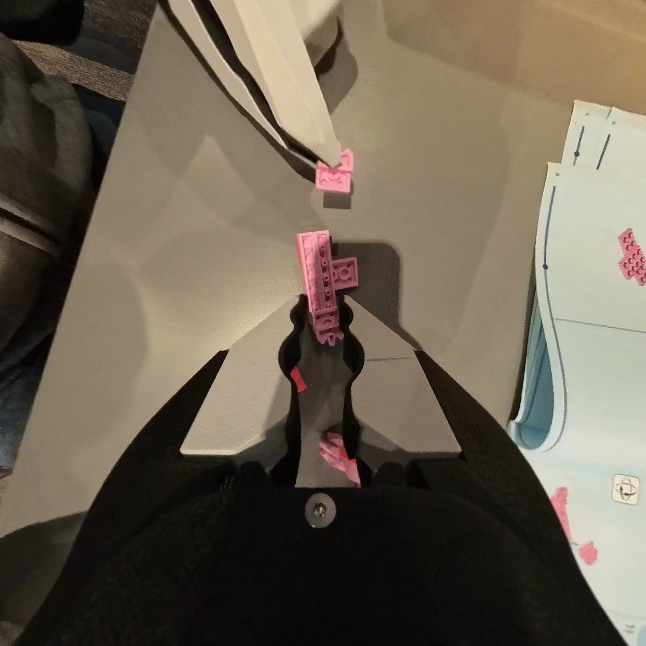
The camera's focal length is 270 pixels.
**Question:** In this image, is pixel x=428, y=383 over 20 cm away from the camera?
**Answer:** no

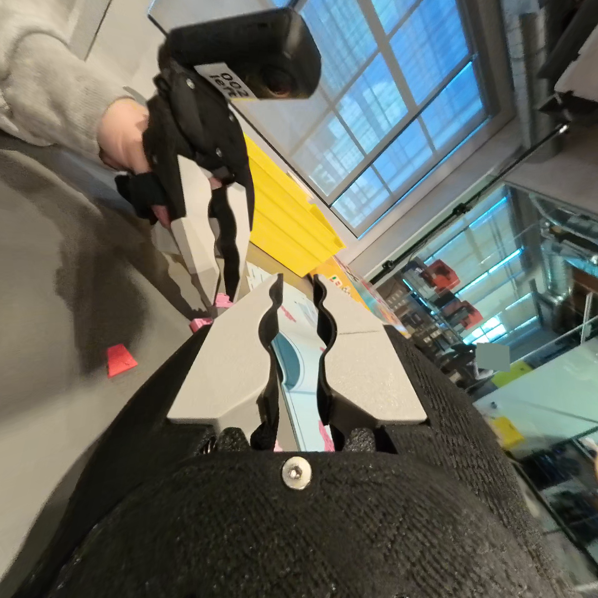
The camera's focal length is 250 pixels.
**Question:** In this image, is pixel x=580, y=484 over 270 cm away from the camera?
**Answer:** yes

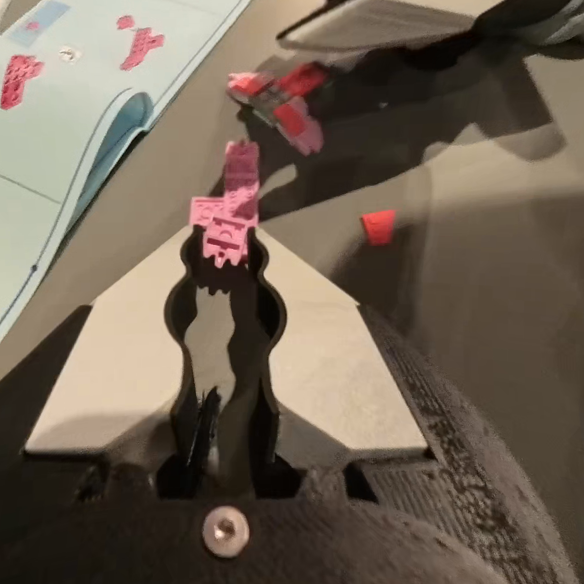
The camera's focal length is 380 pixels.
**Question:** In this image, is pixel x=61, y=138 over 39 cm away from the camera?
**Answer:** no

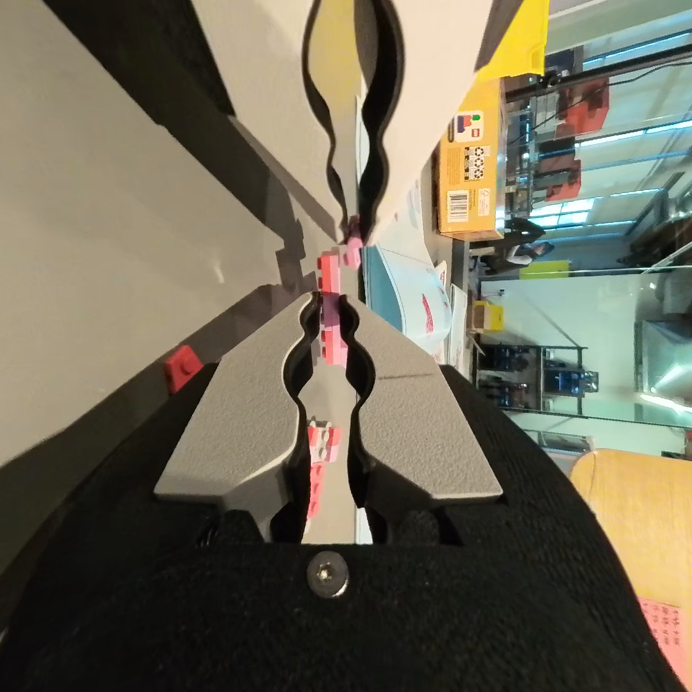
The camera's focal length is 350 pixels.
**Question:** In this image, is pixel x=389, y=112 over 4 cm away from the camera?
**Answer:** yes

